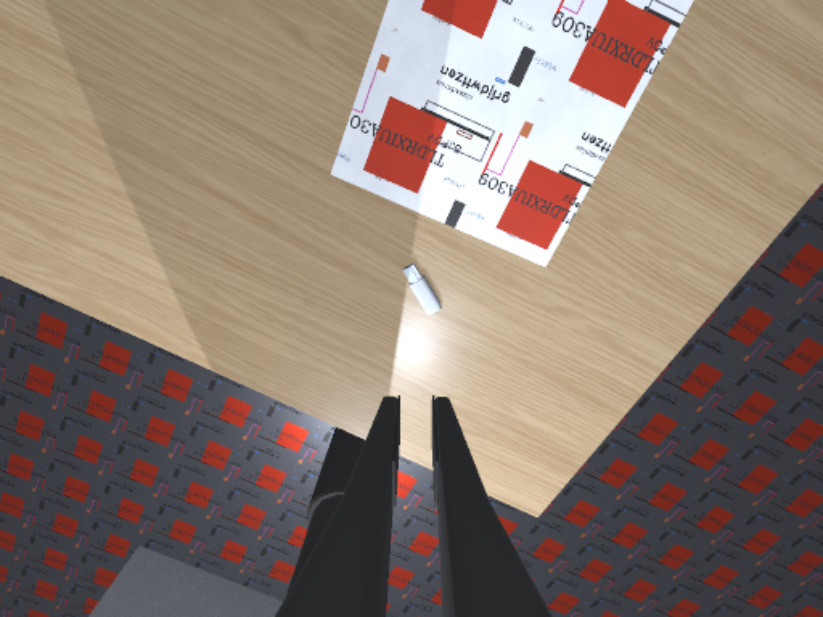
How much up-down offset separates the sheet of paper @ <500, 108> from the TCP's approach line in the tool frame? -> Up 128 millimeters
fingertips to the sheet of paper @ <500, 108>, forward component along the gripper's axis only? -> ~253 millimeters
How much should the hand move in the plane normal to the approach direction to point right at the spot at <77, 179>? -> Left 304 millimeters and up 72 millimeters
